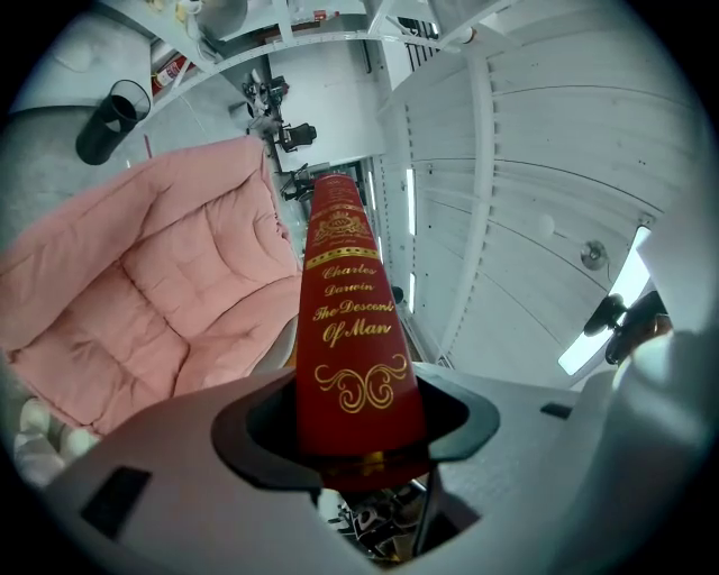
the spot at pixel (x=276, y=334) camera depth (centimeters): 57
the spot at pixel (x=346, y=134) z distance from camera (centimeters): 316
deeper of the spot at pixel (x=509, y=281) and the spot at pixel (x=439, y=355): spot at pixel (x=439, y=355)
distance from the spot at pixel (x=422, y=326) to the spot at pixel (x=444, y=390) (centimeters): 475
